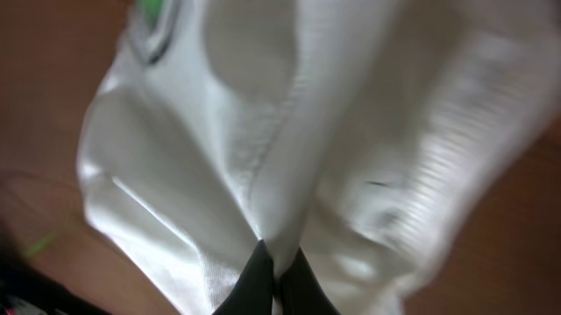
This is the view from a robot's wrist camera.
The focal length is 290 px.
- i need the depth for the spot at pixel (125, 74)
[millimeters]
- 191 mm
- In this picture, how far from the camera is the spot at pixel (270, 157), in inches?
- 6.8 in
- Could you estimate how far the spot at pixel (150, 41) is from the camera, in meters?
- 0.174 m
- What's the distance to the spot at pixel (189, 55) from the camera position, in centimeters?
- 16.7 cm
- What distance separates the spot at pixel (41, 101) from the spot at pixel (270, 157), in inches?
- 8.3 in
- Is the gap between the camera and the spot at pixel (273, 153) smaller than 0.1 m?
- no
